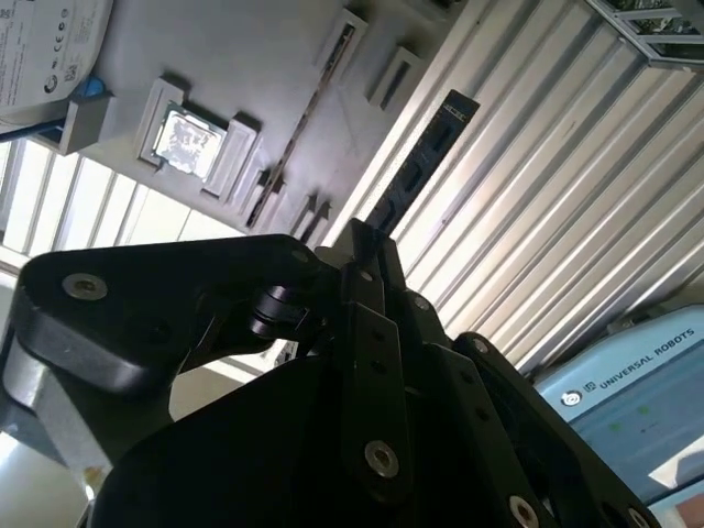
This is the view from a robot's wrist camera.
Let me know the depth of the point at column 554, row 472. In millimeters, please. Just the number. 85
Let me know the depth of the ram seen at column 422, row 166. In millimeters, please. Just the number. 139
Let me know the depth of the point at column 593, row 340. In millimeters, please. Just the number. 370
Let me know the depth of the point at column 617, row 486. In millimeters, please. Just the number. 82
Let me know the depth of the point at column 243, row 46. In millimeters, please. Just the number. 252
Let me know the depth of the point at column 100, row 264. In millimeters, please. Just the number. 78
